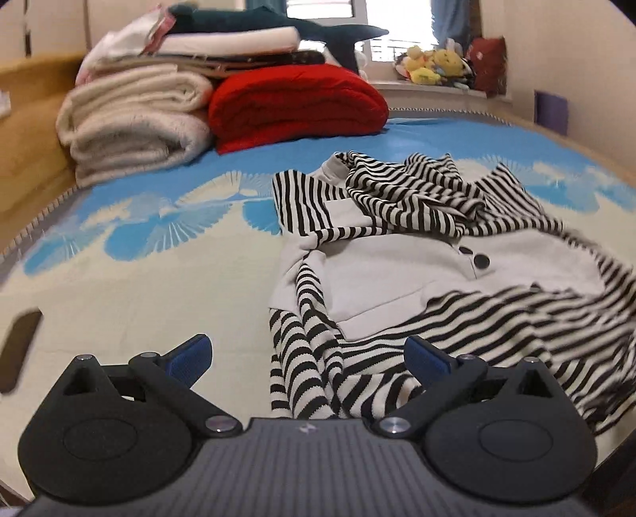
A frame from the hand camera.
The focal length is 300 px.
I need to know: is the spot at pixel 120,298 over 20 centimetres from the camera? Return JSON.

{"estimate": true}

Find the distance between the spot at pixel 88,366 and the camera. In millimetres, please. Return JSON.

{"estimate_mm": 73}

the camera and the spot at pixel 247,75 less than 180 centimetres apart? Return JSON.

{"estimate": true}

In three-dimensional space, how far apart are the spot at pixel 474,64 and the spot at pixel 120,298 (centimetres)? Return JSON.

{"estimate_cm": 199.5}

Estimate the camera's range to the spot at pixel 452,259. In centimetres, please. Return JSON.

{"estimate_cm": 32.6}

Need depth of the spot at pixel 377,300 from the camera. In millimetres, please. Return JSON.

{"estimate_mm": 293}

